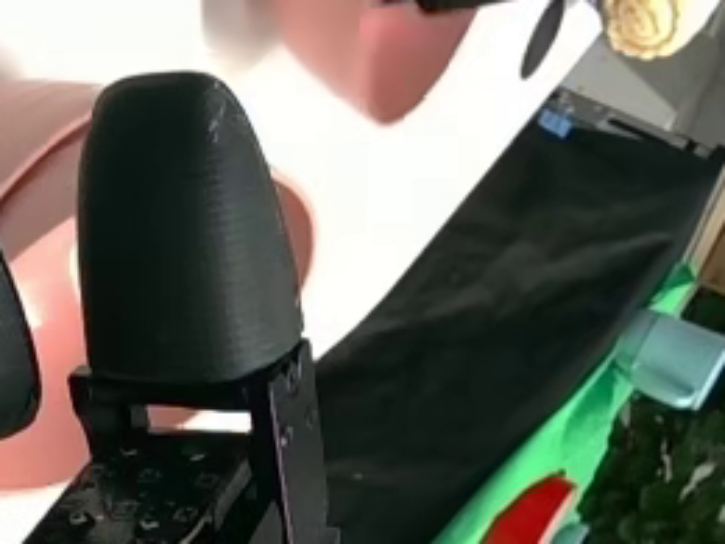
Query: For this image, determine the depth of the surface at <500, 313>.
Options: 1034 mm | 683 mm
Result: 1034 mm
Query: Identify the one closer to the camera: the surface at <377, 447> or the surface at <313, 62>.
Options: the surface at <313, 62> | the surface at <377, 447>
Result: the surface at <313, 62>
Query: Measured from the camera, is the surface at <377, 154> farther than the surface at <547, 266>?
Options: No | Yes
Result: No
